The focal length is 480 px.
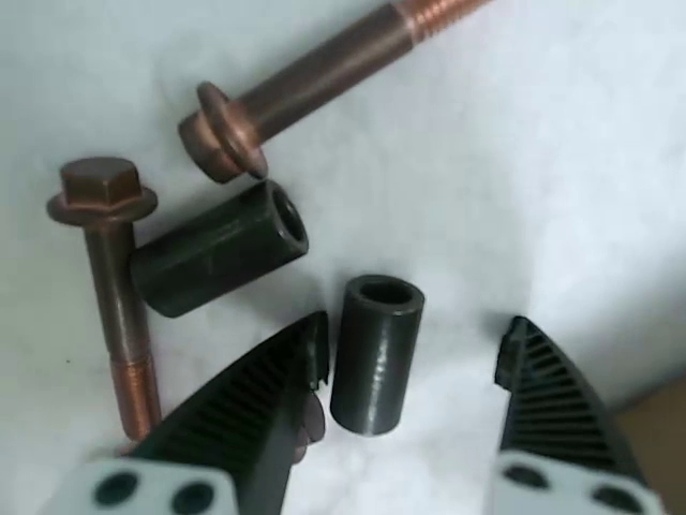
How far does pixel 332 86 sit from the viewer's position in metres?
0.084

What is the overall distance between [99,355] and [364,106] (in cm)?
8.7

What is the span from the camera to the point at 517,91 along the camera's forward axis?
96 millimetres

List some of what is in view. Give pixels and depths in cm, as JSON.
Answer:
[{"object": "tabletop", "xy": [557, 161], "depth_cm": 10.1}, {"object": "sleeve", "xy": [375, 355], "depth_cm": 10.4}]

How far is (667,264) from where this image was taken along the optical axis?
11.0 cm

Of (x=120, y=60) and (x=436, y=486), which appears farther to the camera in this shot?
(x=436, y=486)

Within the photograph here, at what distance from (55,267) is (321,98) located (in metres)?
0.074

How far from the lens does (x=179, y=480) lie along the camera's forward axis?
0.240 feet

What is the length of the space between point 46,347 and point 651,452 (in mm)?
148

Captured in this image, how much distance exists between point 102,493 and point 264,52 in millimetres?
80

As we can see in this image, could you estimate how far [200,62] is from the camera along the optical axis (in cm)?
9.5

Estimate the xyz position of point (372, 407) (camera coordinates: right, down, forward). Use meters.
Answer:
(0.004, 0.034, 0.109)

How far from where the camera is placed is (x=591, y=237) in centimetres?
10.7

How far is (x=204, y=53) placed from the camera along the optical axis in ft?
0.308

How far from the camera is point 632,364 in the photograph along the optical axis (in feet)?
0.391

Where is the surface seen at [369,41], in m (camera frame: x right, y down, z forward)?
(0.003, -0.037, 0.082)

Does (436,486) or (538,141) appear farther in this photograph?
(436,486)

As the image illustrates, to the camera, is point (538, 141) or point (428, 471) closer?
point (538, 141)
